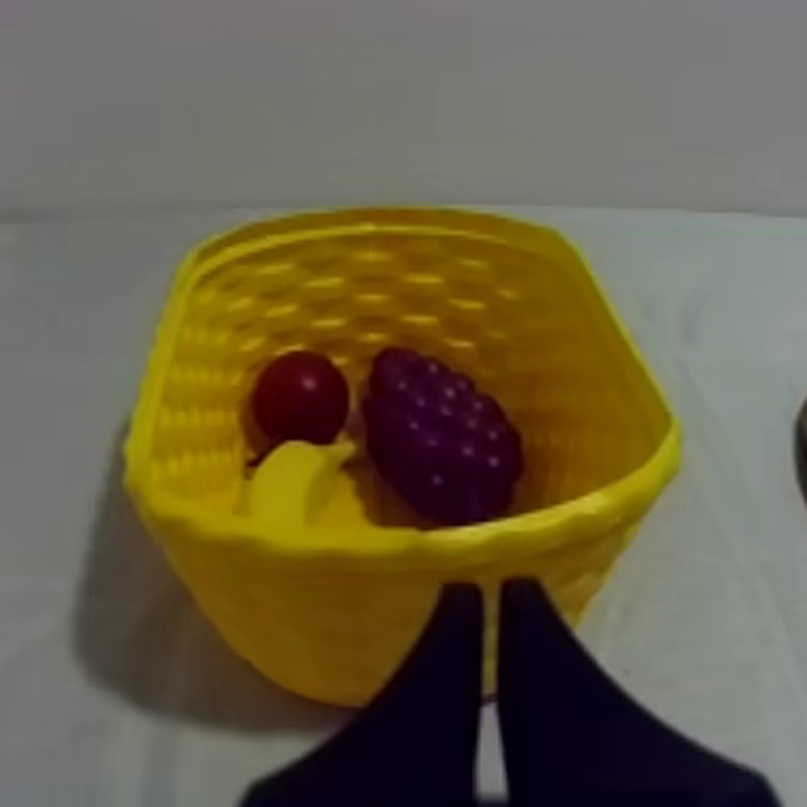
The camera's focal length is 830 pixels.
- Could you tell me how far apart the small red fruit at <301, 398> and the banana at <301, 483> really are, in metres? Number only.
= 0.047
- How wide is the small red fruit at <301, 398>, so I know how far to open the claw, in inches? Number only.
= 1.9
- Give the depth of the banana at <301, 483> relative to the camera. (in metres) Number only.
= 0.370
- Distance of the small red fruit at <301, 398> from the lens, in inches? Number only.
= 15.6
